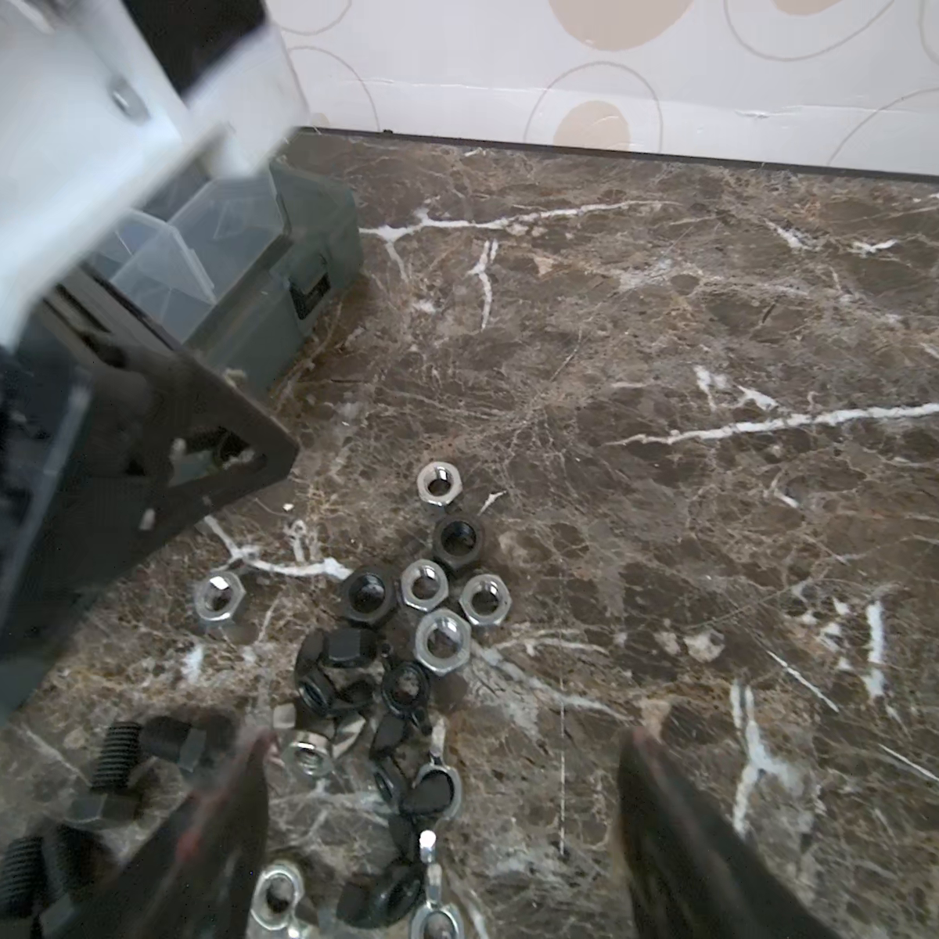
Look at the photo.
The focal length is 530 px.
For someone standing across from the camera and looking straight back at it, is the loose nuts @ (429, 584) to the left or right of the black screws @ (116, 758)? left
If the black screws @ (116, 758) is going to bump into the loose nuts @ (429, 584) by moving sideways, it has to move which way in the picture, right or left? right
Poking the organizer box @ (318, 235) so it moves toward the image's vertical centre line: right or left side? left
